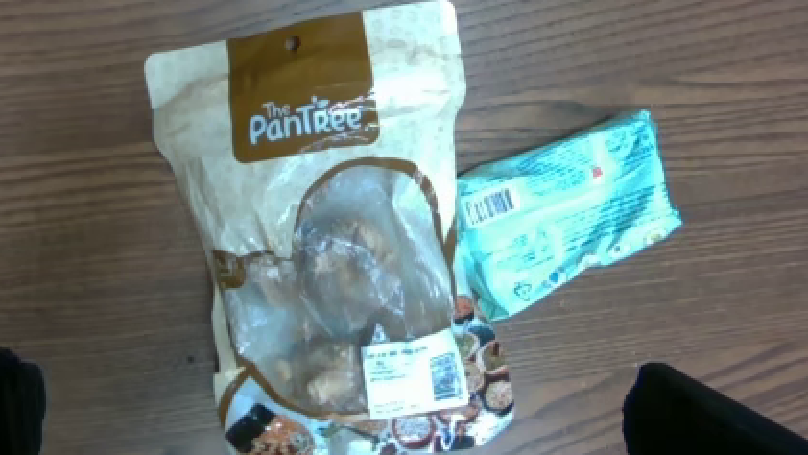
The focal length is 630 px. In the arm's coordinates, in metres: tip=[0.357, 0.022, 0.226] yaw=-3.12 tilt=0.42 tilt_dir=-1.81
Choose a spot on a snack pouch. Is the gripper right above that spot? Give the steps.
Snack pouch: at (329, 242)
Going straight down, the gripper lands at: (281, 217)
Error right in the image ~ 0.023 m
Error up in the image ~ -0.013 m
Image right, in the arm's axes = (cos(yaw), sin(yaw)) = (cos(-3.12), sin(-3.12)) = (-1.000, -0.022)
Image up, in the arm's axes = (-sin(yaw), cos(yaw)) = (0.022, -1.000)
Move = error right * image right + error up * image up = 0.023 * (-1.000, -0.022) + (-0.013) * (0.022, -1.000) = (-0.023, 0.012) m
Goal = tip + move = (0.357, 0.022) + (-0.023, 0.012) = (0.334, 0.034) m
Length of the move = sqrt((-0.023)**2 + 0.012**2) = 0.026 m
Lined up (within 0.02 m)? 0.026 >= 0.02, so no
